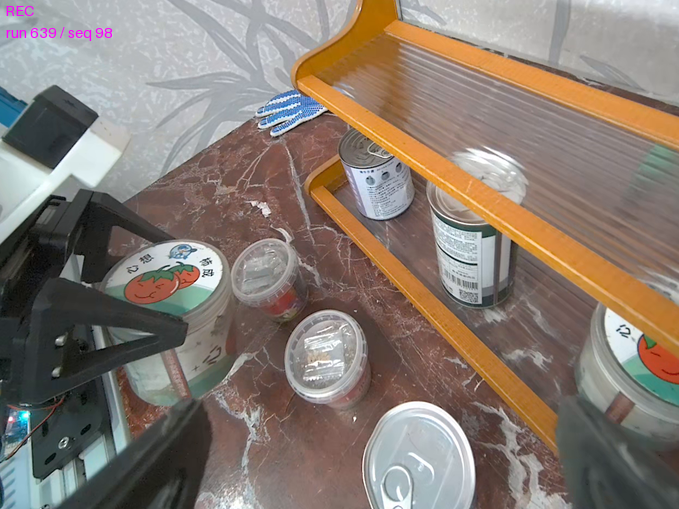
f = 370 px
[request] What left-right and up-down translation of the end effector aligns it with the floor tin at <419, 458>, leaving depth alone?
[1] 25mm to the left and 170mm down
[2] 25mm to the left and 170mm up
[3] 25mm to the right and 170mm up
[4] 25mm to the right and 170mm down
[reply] [4] 25mm to the right and 170mm down
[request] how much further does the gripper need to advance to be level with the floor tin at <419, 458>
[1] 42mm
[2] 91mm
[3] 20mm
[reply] [2] 91mm
